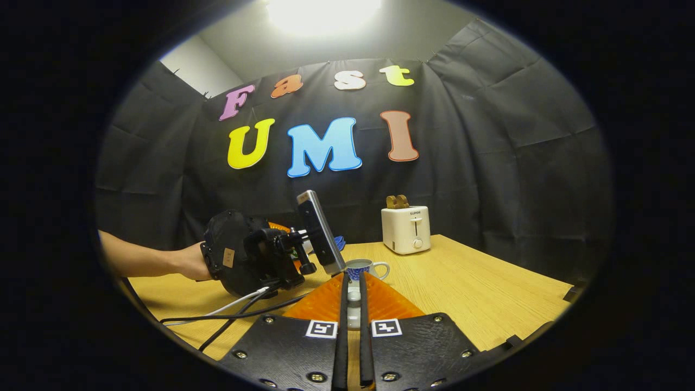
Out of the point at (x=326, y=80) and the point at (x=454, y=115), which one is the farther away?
the point at (x=326, y=80)
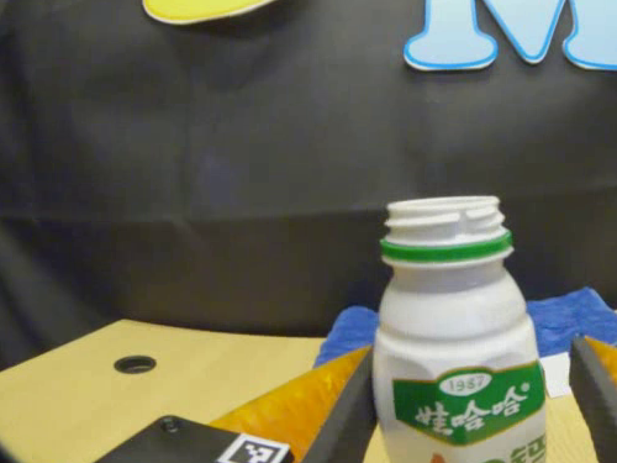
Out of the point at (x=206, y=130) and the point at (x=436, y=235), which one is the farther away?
the point at (x=206, y=130)
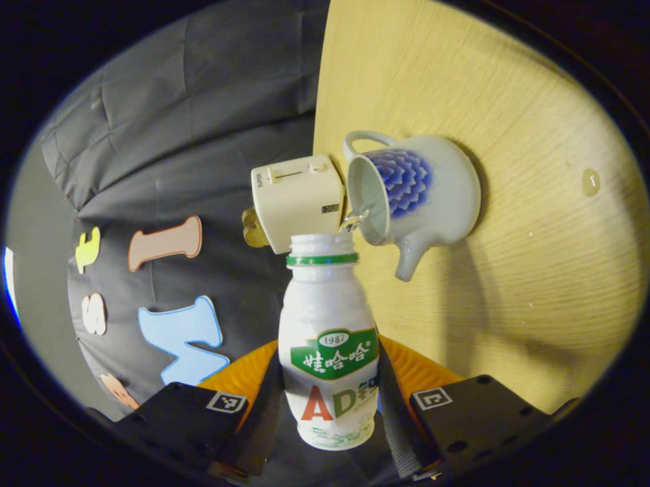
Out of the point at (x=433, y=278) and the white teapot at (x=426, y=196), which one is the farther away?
the point at (x=433, y=278)
